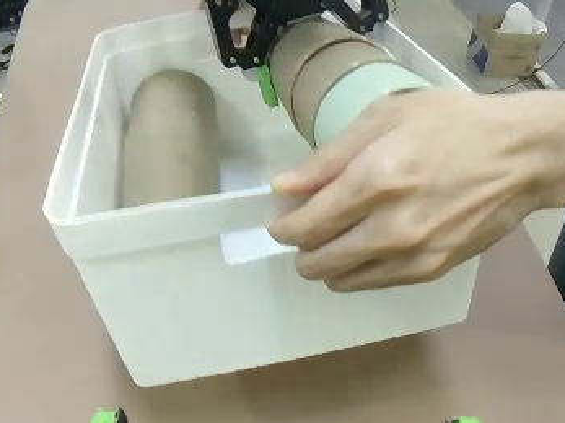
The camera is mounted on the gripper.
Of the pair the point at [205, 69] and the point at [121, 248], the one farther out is the point at [205, 69].
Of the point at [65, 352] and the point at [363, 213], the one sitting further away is the point at [65, 352].
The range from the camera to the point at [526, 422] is 0.466 m.
